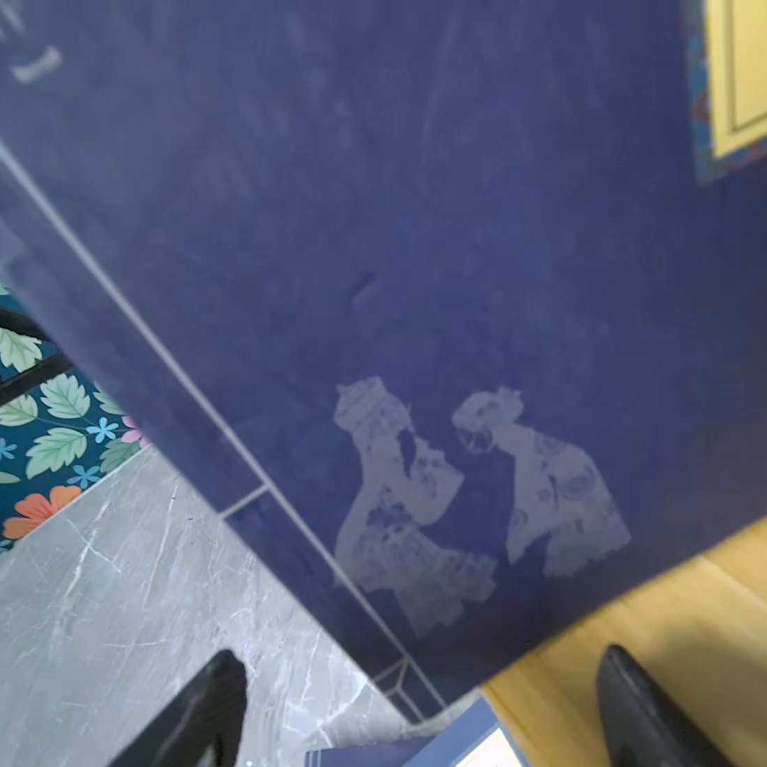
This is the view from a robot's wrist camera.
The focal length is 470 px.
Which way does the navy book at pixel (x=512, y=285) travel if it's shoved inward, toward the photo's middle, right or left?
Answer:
left
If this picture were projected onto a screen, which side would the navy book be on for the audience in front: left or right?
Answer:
right
